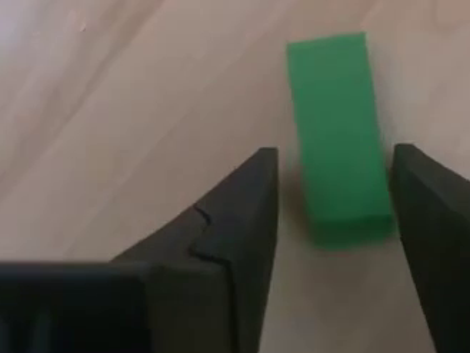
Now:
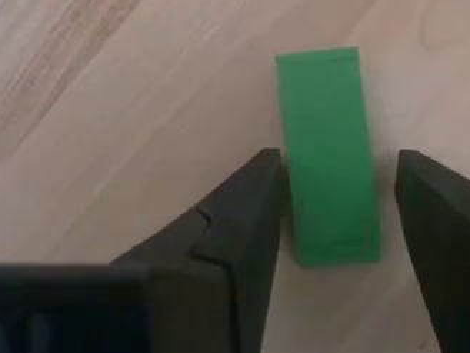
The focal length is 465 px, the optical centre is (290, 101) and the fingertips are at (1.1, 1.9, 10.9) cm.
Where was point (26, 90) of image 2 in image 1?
[65, 88]
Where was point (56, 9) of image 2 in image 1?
[88, 14]
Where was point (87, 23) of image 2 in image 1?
[113, 27]
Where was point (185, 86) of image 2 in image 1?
[202, 77]
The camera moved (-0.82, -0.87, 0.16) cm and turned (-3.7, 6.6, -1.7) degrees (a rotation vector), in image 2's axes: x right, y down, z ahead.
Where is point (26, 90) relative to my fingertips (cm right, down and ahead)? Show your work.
Match in image 1: (65, 88)
Lens distortion: small
Without the rotation = (65, 88) rotated by (3.7, -6.6, 1.7) degrees = (-6, 48)
Shift in y = 48 - 90 = -42 px
Pixels from centre = 48 - 101 = -53 px
Depth = (focal length * move down - pixels from centre * move ahead) / shift = (465 * (-0.87) - (-53) * 0.16) / (-42) = (-404.55 - (-8.48)) / (-42) = -396.07 / (-42) = 9.4 cm
Right of the camera = (x - centre x) * depth / focal length = (26 - 290) * 9.4 / 465 = -5.3 cm
Down from the camera = (y - centre y) * depth / focal length = (90 - 101) * 9.4 / 465 = -0.2 cm
From the fingertips = (right, down, depth) - fingertips = (-5.3, -0.2, 9.4) - (1.1, 1.9, 10.9) = (-6.4, -2.1, -1.5) cm
Between the fingers? no
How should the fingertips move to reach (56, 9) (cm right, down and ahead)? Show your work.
Match in image 1: (88, 14)
Lens distortion: small
Without the rotation = (88, 14) rotated by (3.7, -6.6, 1.7) degrees = (20, -31)
Shift in y = -31 - 9 = -40 px
Pixels from centre = -31 - 101 = -132 px
Depth = (focal length * move down - pixels from centre * move ahead) / shift = (465 * (-0.87) - (-132) * 0.16) / (-40) = (-404.55 - (-21.12)) / (-40) = -383.43 / (-40) = 9.6 cm
Right of the camera = (x - centre x) * depth / focal length = (56 - 290) * 9.6 / 465 = -4.8 cm
Down from the camera = (y - centre y) * depth / focal length = (9 - 101) * 9.6 / 465 = -1.9 cm
From the fingertips = (right, down, depth) - fingertips = (-4.8, -1.9, 9.6) - (1.1, 1.9, 10.9) = (-5.9, -3.8, -1.3) cm
Between the fingers? no
